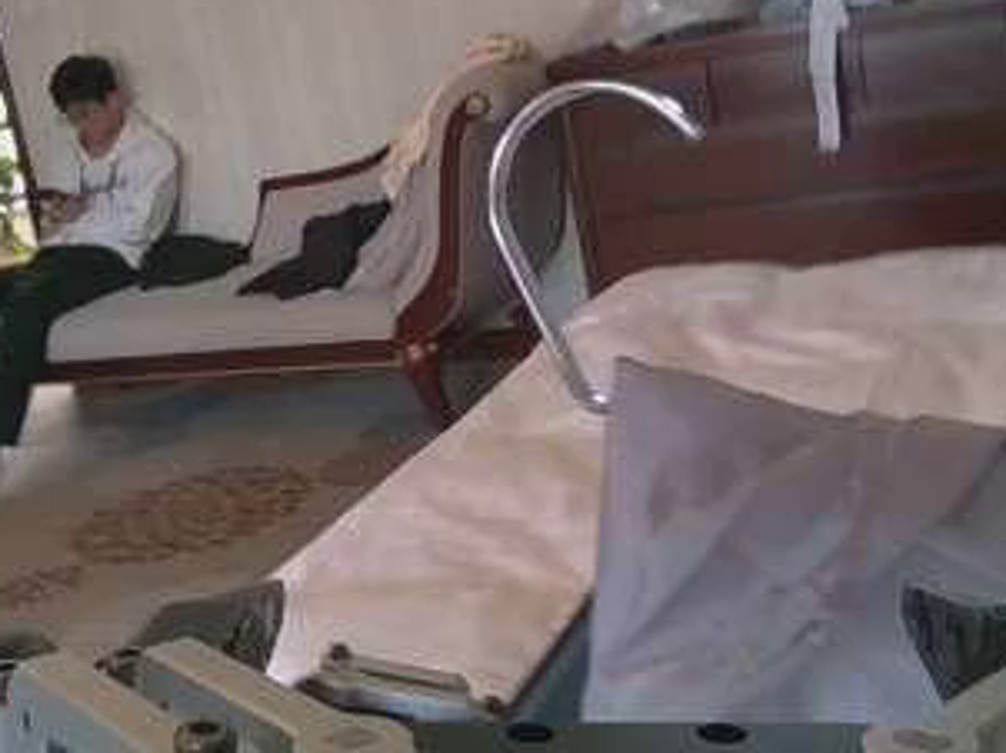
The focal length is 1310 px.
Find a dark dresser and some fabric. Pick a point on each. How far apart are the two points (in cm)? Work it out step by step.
Dark dresser: pixel (951, 98), depth: about 295.2 cm
Fabric: pixel (128, 184), depth: about 438.3 cm
Offset in the image plane: about 230.8 cm
Depth offset = 438.3 - 295.2 = 143.1 cm
Distance = sqrt(offset in the image plane^2 + depth offset^2) = sqrt(230.8^2 + 143.1^2) = 271.6 cm
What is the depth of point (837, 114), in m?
3.02
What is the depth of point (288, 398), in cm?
398.3
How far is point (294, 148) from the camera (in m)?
4.21
